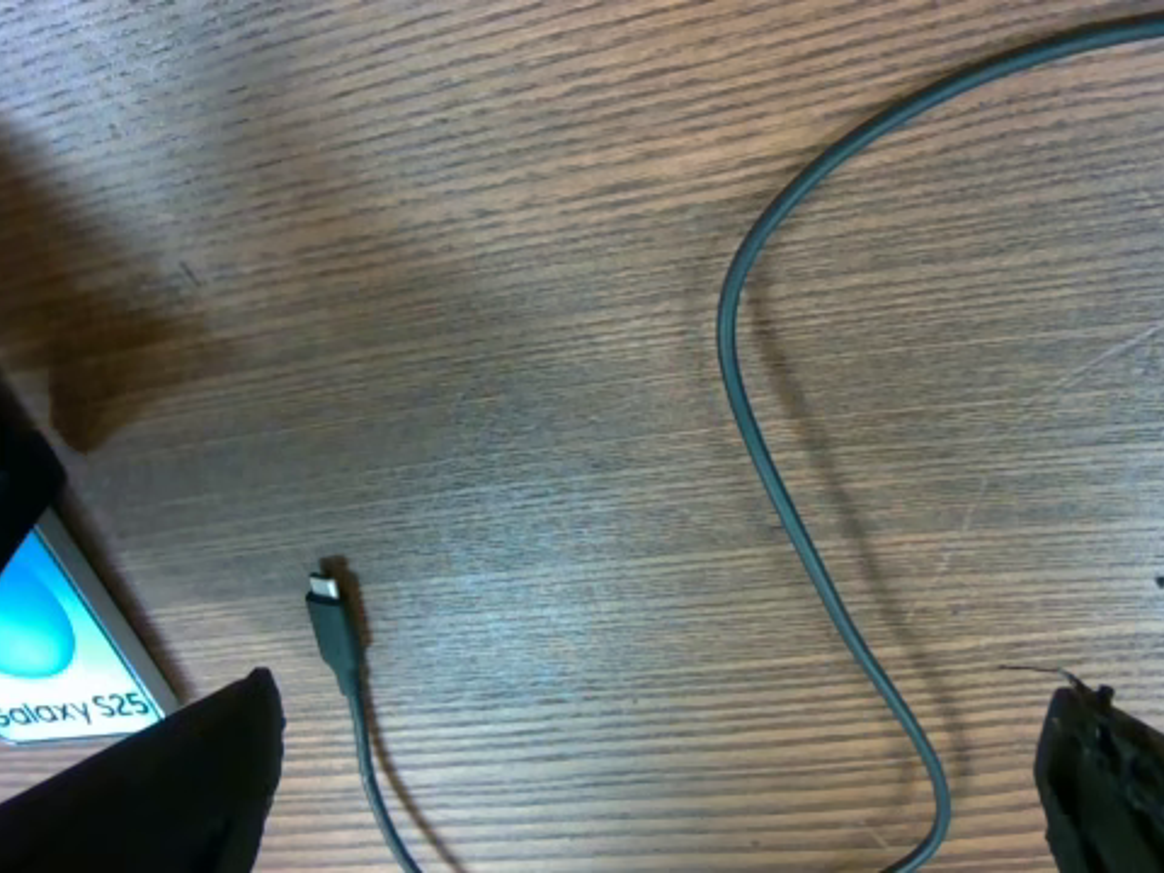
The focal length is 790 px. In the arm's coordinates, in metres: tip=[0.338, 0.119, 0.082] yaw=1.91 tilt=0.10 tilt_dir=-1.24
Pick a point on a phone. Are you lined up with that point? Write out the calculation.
Phone: at (56, 680)
Where the gripper would land: (702, 417)
Offset right in the image ≈ -0.191 m
Offset up in the image ≈ -0.095 m
Image right, in the arm's axes = (cos(yaw), sin(yaw)) = (cos(1.91), sin(1.91)) = (-0.333, 0.943)
Image up, in the arm's axes = (-sin(yaw), cos(yaw)) = (-0.943, -0.333)
Move = offset right × image right + offset up × image up = -0.191 × (-0.333, 0.943) + (-0.095) × (-0.943, -0.333) = (0.153, -0.148) m
New position = tip + move = (0.338, 0.119) + (0.153, -0.148) = (0.491, -0.029) m
Length of the move = √(0.153² + (-0.148)²) = 0.213 m
Lined up (within 0.02 m)? 0.213 ≥ 0.02, so no
